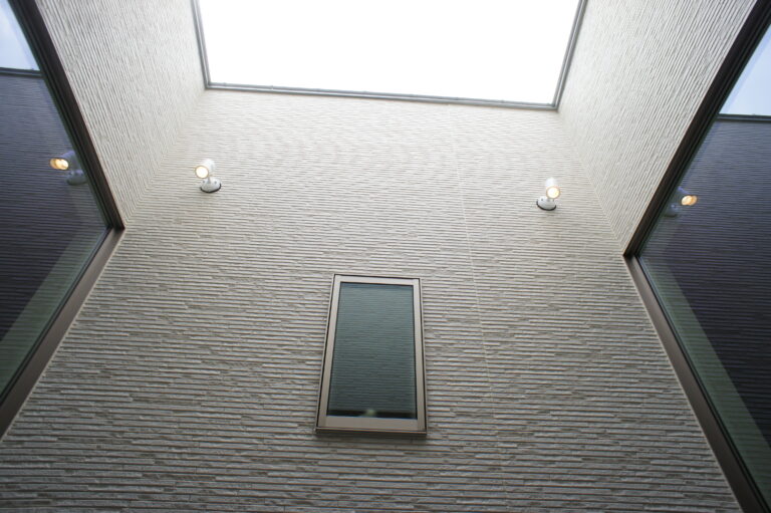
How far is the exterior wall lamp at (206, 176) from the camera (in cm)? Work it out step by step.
Edges: (202, 160), (215, 192)
Real size ≈ 18.5 cm
Size in the image = sqrt((215 - 202)^2 + (192 - 160)^2) = 35 px
Focal length ≈ 510 px
Depth = focal length * real size / size in the image = 510 * 18.5 / 35 = 269.6 cm
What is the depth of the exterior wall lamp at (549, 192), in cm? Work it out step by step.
Edges: (556, 179), (541, 210)
Real size ≈ 18.7 cm
Size in the image = sqrt((556 - 541)^2 + (210 - 179)^2) = 34 px
Depth = focal length * real size / size in the image = 510 * 18.7 / 34 = 280.5 cm
